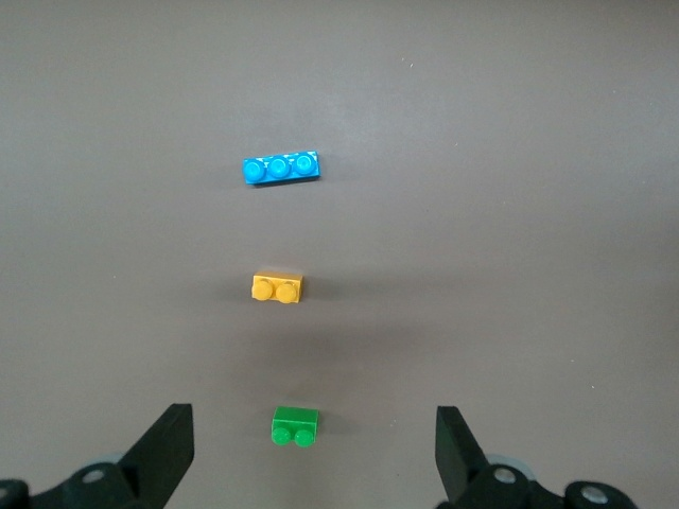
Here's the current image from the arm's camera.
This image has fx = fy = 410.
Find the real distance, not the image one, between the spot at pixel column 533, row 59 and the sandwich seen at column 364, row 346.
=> no sandwich visible
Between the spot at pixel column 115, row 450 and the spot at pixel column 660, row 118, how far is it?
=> around 91.3 cm
